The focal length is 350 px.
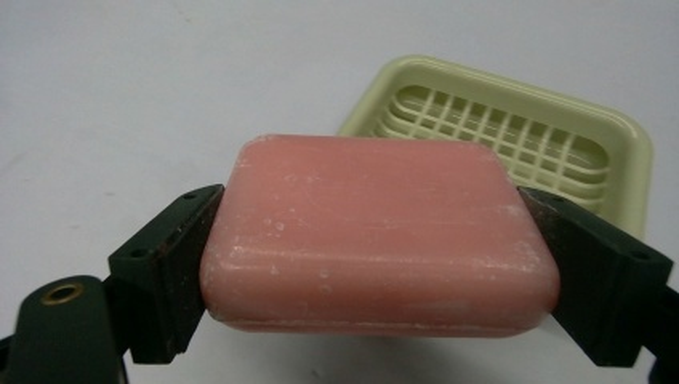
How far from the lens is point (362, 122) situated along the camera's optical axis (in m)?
0.159

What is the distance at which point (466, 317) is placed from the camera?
0.066 metres

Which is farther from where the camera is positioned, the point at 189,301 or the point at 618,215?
the point at 618,215

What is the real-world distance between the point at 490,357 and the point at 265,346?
8.9 centimetres

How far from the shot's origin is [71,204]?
183 millimetres

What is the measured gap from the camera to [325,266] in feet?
0.218

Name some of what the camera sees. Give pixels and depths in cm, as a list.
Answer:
- pink soap bar [377,236]: 7.1 cm
- pale yellow-green soap dish [615,144]: 15.0 cm

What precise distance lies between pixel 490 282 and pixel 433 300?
0.011m

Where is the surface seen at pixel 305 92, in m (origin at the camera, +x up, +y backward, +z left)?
(0.062, -0.215, 0.021)

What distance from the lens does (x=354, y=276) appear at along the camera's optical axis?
0.066 meters

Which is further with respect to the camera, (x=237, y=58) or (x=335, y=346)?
(x=237, y=58)

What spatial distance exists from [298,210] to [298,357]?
88 mm

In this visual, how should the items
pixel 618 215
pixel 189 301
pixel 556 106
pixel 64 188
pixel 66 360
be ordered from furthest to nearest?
1. pixel 64 188
2. pixel 556 106
3. pixel 618 215
4. pixel 189 301
5. pixel 66 360

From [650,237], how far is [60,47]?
15.00 inches

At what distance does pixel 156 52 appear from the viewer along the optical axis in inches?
9.61

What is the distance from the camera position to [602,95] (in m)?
0.200

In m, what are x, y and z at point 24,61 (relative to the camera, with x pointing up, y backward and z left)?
(0.094, -0.249, 0.225)

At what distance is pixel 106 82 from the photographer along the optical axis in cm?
23.1
